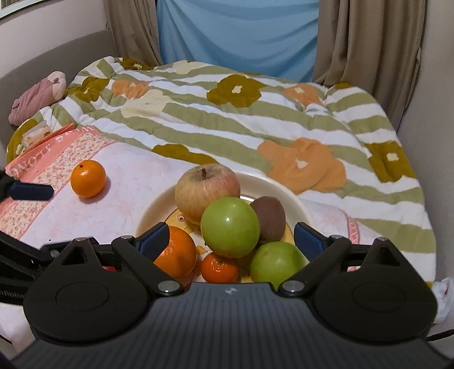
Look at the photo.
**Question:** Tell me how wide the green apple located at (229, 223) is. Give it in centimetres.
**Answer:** Approx. 5.0 cm.

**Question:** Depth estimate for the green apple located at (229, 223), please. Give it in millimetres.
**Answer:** Approx. 171 mm.

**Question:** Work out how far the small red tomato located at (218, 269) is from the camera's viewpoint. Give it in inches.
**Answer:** Approx. 7.2 in.

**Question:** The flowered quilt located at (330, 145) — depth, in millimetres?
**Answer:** Approx. 632 mm.

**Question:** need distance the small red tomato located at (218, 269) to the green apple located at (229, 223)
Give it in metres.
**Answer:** Approx. 0.050 m.

